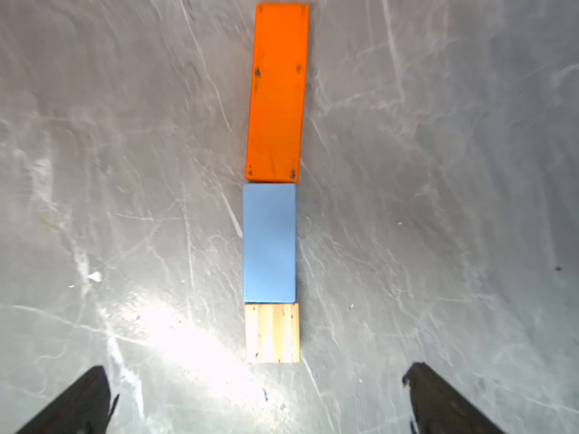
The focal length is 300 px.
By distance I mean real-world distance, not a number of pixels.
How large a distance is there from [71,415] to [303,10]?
7.26 inches

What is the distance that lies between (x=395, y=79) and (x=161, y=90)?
0.136 meters

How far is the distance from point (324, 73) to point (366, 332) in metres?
0.142

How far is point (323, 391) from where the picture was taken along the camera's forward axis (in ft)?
0.600

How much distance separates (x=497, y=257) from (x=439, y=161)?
60mm

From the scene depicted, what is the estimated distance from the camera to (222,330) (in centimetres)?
17.9

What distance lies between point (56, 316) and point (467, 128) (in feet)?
0.868

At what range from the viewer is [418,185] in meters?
0.181

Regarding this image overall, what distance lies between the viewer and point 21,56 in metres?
0.168

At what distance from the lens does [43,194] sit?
0.562 ft

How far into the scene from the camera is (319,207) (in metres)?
0.178

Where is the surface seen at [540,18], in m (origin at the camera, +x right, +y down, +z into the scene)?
(0.138, -0.103, 0.180)

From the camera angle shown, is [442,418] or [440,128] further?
[440,128]

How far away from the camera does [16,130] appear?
6.66 inches

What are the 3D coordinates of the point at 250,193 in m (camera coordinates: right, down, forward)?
(-0.022, -0.012, 0.162)

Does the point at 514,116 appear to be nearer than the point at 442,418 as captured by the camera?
No

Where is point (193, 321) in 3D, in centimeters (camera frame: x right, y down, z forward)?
(-5.8, 5.8, 17.8)

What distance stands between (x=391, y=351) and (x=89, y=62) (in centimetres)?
23.9

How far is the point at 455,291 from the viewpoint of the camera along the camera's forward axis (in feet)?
0.603

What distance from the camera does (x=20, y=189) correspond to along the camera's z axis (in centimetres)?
17.1
